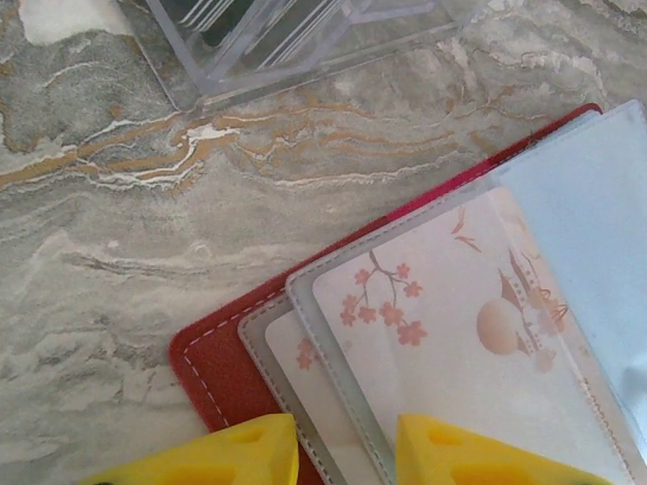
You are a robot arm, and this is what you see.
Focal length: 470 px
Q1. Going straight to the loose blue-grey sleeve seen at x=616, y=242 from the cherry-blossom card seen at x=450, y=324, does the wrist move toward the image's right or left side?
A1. Right.

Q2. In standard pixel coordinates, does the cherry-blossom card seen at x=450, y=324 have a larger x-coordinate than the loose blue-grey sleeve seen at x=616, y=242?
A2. No.

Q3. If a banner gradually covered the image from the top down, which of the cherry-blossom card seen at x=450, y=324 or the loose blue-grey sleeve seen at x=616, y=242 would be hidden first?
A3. The loose blue-grey sleeve.

